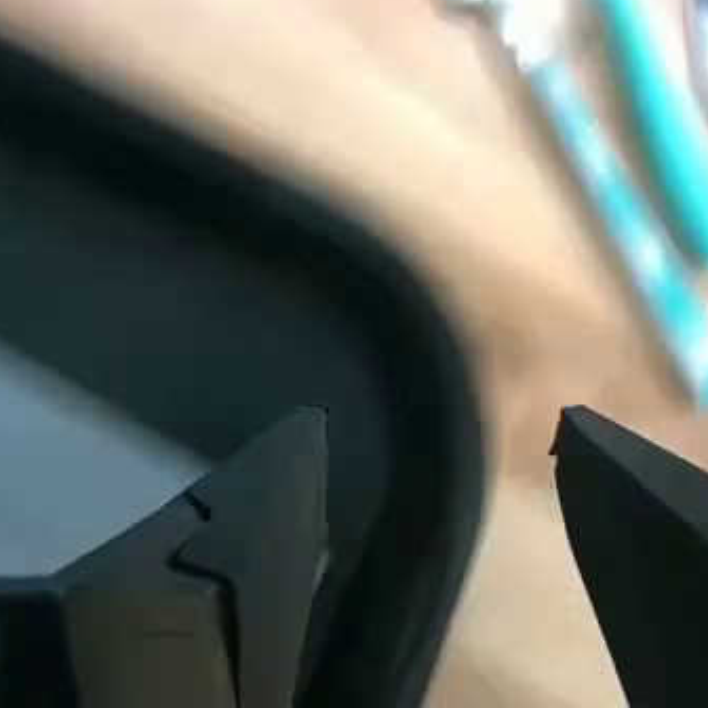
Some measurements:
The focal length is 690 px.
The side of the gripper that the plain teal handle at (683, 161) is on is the right.
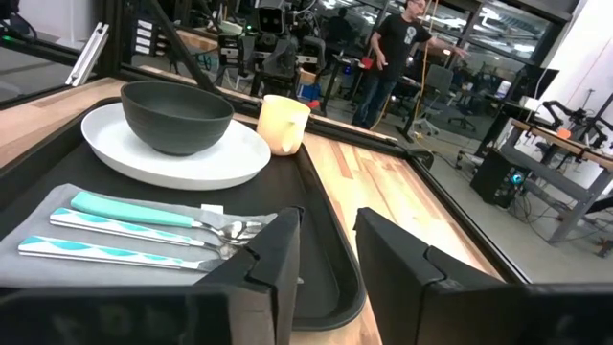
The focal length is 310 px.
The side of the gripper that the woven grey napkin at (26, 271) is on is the left.
